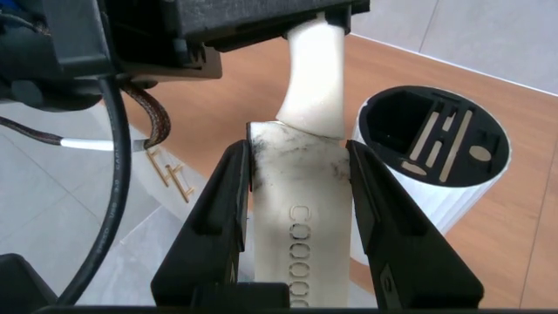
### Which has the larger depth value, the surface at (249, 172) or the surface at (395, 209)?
surface at (249, 172)

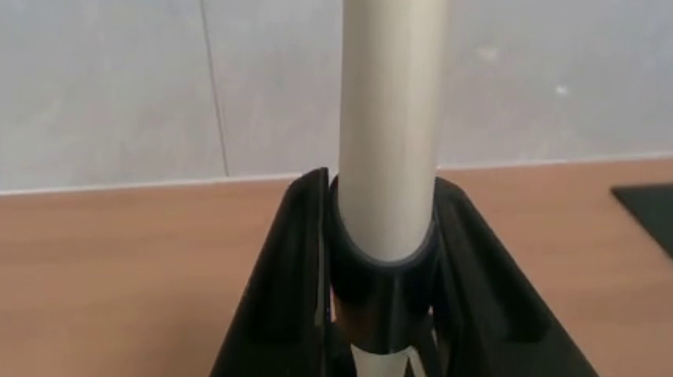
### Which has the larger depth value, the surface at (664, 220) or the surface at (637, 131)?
surface at (637, 131)

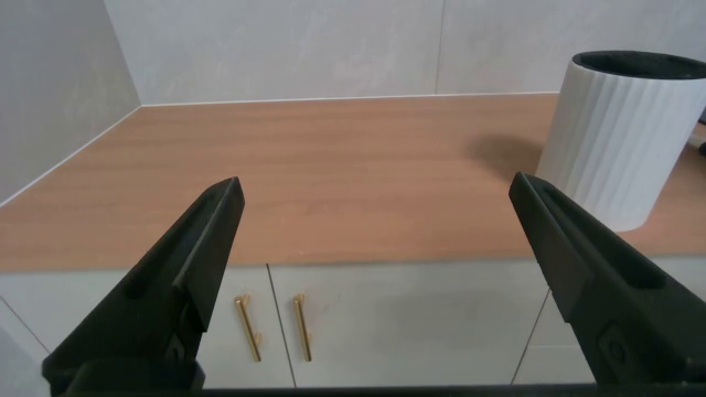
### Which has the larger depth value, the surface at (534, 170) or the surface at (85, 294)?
surface at (534, 170)

